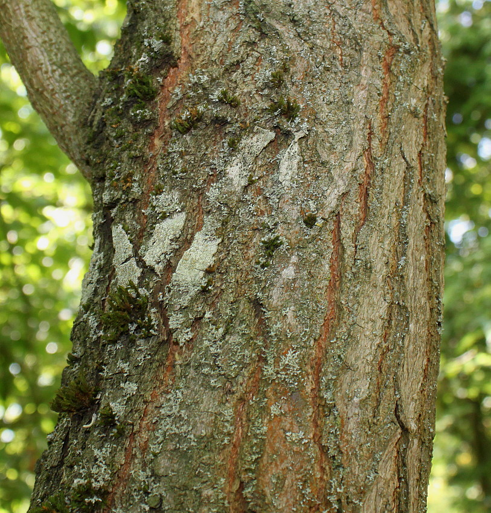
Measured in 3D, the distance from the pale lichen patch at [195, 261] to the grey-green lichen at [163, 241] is 0.037 metres.
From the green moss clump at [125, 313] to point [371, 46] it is 0.322 metres.
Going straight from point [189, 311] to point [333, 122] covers 0.203 metres.
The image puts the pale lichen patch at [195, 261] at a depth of 0.563 metres.
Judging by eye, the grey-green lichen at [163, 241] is 0.579 metres from the camera.
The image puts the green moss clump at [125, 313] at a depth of 0.568 metres.
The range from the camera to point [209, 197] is 0.577 metres.
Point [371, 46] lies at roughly 0.611 metres from the camera.
